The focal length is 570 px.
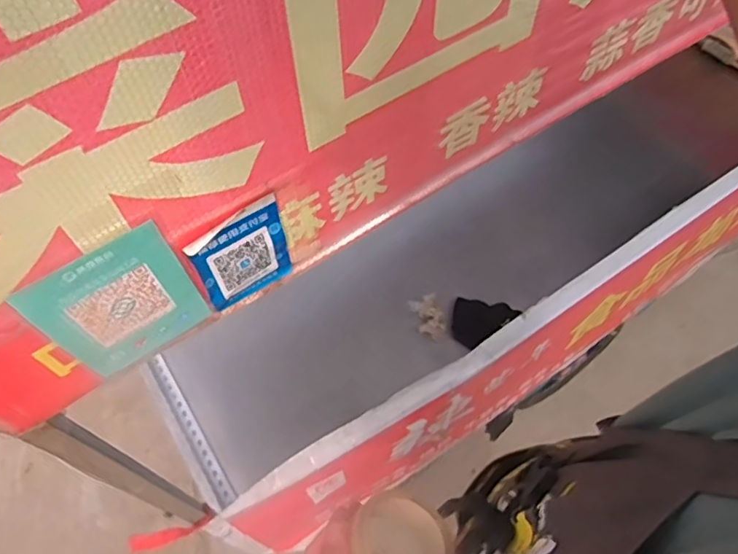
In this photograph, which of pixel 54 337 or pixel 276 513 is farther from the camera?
pixel 276 513

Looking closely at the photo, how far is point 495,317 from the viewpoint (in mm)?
1269

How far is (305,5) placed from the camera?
1.073 ft

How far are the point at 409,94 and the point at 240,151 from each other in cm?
14.7

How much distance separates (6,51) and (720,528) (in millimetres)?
394

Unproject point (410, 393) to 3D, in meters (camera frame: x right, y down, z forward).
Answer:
(0.074, 0.210, 1.038)

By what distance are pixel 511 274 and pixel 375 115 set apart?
1.05 meters

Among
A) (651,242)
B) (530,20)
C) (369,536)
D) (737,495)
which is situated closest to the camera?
(737,495)

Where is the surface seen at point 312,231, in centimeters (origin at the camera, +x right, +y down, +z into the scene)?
(-4.9, -4.0, 49.7)

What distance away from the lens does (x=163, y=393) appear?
1200mm

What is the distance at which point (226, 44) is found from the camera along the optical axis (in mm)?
316

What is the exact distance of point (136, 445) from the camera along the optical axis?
6.098 feet

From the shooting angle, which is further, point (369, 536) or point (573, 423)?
point (573, 423)

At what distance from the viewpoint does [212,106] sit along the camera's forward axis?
1.112 feet

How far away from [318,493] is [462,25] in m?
0.95

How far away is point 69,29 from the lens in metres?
0.26

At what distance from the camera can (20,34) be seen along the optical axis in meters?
0.25

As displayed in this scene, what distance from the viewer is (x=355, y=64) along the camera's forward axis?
1.264ft

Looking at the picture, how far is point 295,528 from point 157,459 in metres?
0.77

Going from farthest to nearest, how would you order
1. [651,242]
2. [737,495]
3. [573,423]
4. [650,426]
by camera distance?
1. [573,423]
2. [651,242]
3. [650,426]
4. [737,495]

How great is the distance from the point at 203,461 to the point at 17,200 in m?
0.94

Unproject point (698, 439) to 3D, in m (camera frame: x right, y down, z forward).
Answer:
(0.183, 0.091, 0.326)

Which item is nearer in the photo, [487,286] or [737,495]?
[737,495]
